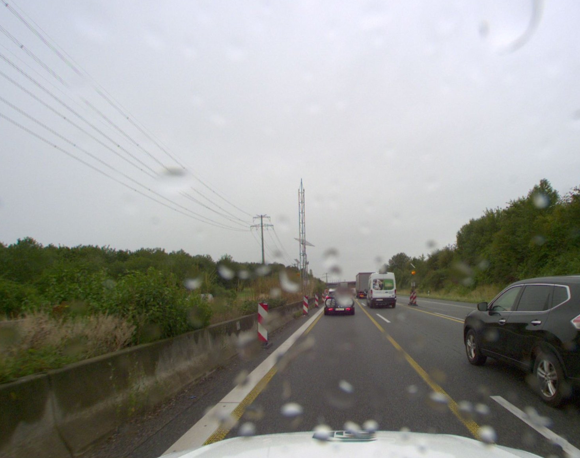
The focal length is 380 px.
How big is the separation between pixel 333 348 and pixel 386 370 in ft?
9.52

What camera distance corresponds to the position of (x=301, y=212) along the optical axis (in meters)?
39.3

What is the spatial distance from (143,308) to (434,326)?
11.1 m

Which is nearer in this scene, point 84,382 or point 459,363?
point 84,382

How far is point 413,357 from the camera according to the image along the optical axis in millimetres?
7782

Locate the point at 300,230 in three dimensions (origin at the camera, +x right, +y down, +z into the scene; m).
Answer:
(1.24, 0.23, 38.78)

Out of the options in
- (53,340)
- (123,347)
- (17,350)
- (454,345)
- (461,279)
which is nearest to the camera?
(17,350)

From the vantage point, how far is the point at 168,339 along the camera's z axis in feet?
19.6

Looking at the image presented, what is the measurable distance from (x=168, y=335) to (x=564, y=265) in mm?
31920

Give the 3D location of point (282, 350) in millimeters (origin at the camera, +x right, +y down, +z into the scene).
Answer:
(-149, 2956, 9159)

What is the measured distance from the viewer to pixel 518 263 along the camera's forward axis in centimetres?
4052

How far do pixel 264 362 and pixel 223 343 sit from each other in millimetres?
1003

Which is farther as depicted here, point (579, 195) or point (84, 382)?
point (579, 195)

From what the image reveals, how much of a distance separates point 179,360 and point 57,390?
102 inches

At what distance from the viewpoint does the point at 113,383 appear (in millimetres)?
4461

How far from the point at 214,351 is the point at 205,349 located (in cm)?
50

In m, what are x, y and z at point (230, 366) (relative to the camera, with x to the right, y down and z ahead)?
(-1.18, 2.74, 7.62)

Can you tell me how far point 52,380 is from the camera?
3.69m

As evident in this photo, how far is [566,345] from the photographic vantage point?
155 inches

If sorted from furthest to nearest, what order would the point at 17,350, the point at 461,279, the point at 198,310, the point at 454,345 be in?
the point at 461,279
the point at 454,345
the point at 198,310
the point at 17,350

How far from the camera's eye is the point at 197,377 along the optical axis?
6.35 meters

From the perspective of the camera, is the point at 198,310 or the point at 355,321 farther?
the point at 355,321

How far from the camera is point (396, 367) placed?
6.81 m
